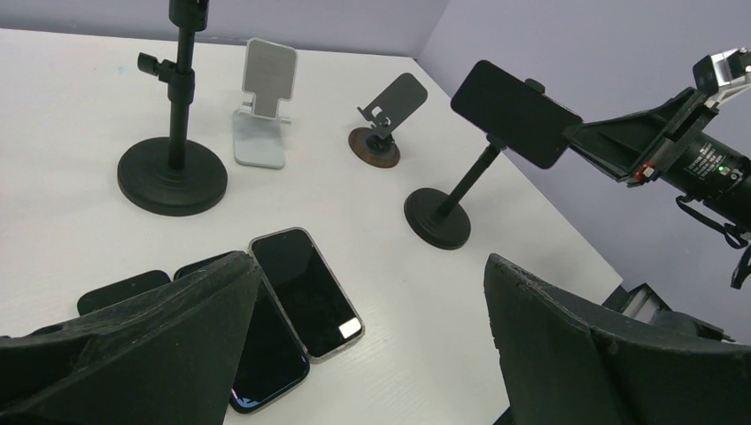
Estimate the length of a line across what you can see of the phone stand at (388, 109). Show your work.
Physical size ~ 14.8 cm
Opposite edges: (365, 162), (404, 74)
Apparent size = sqrt((404 - 365)**2 + (162 - 74)**2) = 96 px
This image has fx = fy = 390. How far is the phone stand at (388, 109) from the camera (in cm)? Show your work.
Distance = focal length * physical size / apparent size = 390 * 14.8 / 96 = 60.1 cm
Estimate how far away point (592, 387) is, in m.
0.069
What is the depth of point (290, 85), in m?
0.508
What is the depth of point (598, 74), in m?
0.720
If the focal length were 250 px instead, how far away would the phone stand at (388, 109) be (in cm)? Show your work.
Distance = focal length * physical size / apparent size = 250 * 14.8 / 96 = 38.5 cm
